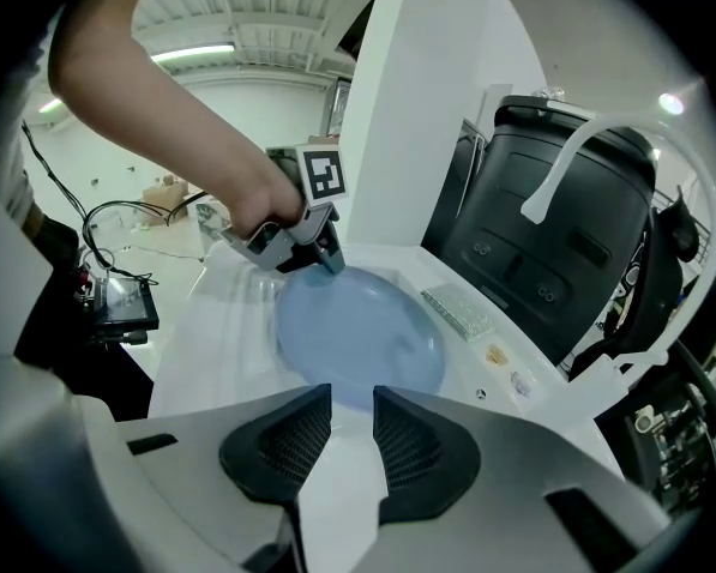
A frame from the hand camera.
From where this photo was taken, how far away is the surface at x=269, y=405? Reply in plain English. From the look of it, the surface at x=269, y=405 is 7.0 centimeters from the camera.
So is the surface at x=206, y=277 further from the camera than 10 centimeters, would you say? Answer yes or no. yes
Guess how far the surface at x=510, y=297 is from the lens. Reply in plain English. From the look of it, the surface at x=510, y=297 is 44.1 centimeters from the camera.
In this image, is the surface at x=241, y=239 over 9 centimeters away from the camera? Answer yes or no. yes
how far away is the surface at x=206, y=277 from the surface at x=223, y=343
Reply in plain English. The surface at x=206, y=277 lies at a distance from the surface at x=223, y=343 of about 11.7 centimeters.
